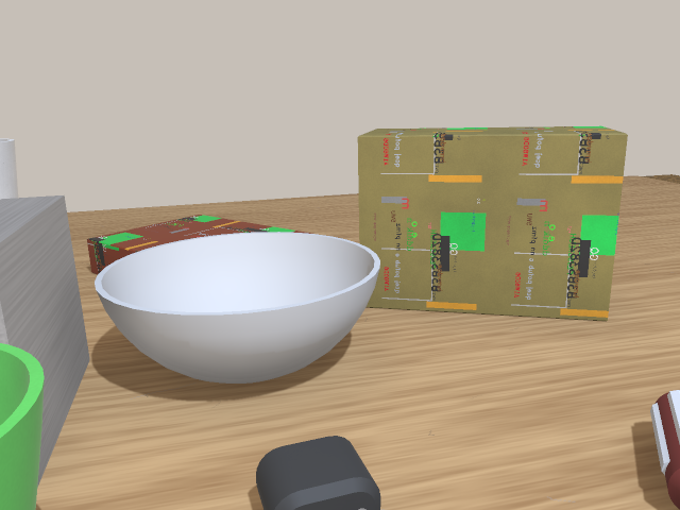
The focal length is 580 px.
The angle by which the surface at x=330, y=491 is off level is 45 deg.
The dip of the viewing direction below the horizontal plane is 16 deg.
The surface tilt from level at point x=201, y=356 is 60 deg.
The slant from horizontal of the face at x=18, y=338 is 90 deg.
